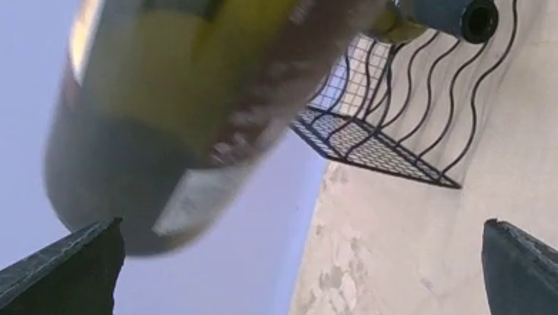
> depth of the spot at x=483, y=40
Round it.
38 centimeters.
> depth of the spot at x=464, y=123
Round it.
57 centimeters.
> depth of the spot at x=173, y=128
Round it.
18 centimeters.
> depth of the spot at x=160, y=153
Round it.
19 centimeters.
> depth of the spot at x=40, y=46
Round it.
67 centimeters.
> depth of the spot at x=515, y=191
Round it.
50 centimeters.
